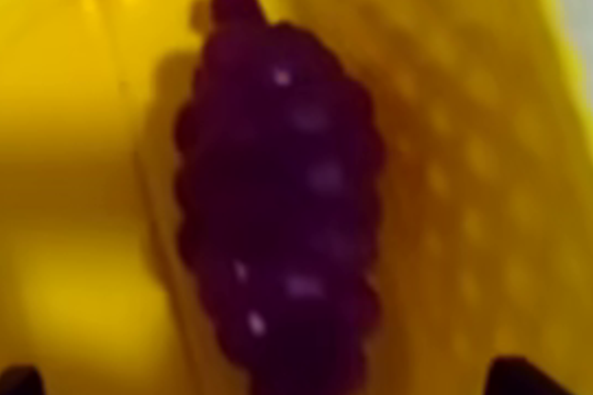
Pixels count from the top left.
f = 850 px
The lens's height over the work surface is 10 in.
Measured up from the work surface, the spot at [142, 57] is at 0 in.
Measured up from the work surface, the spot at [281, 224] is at 3 in.
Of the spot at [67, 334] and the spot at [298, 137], the spot at [298, 137] is higher.
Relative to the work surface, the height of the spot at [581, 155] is 4 in.
